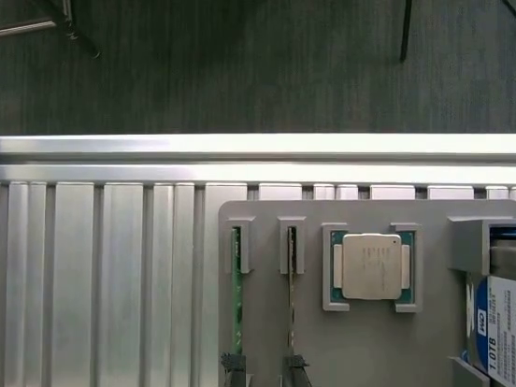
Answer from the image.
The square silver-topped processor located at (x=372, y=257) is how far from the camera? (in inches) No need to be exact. Estimated at 10 in.
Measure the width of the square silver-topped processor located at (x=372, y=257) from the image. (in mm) I'd estimate 38 mm.
